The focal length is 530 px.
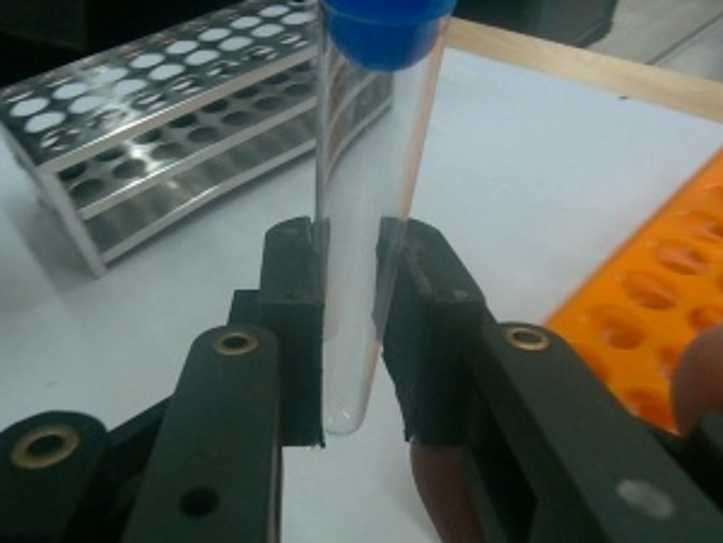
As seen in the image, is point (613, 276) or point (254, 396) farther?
point (613, 276)

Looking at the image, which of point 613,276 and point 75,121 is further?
point 75,121

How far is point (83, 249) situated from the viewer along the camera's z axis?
0.256m

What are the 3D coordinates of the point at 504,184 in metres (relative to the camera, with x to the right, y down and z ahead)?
(0.083, -0.051, 0.316)

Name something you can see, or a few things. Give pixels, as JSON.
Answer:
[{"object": "blue-capped tube", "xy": [367, 196]}]

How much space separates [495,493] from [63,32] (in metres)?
0.222

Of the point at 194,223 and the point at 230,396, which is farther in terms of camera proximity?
the point at 194,223

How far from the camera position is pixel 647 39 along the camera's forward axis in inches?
81.09

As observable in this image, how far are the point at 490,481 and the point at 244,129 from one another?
0.854ft

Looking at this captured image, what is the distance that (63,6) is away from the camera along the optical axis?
0.190 m

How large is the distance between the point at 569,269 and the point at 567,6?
159.7 cm

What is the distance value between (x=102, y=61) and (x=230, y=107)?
8.0 centimetres

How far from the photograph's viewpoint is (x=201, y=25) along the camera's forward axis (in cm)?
32.3

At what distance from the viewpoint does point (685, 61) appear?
1913 mm

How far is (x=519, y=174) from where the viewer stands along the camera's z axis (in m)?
0.322

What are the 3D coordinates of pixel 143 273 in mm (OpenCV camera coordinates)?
(-118, 1, 273)

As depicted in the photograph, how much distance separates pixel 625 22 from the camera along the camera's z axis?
2181mm

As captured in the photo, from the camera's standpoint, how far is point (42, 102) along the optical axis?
262 millimetres
